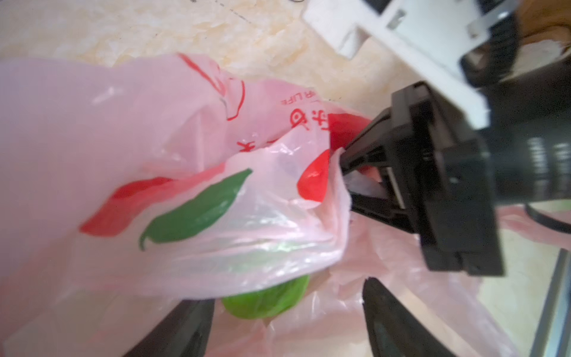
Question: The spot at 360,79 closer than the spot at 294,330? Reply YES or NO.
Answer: NO.

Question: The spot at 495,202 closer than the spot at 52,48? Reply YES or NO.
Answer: YES.

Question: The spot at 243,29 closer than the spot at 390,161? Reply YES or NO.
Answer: NO.

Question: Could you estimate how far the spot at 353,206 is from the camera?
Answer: 14.6 cm.

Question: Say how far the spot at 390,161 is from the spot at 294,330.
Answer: 14.8 cm.

